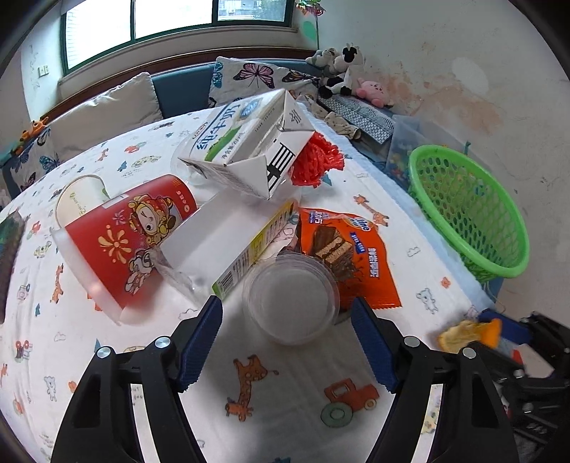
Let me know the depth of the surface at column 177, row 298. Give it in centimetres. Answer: About 15.8 cm.
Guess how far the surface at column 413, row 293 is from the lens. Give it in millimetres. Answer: About 175 mm.
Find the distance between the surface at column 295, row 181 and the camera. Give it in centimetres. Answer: About 17.6 cm.
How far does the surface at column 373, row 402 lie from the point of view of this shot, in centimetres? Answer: About 11.8 cm.
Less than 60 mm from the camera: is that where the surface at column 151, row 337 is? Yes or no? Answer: No.
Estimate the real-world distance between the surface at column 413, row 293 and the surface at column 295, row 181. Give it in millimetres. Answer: About 148 mm.
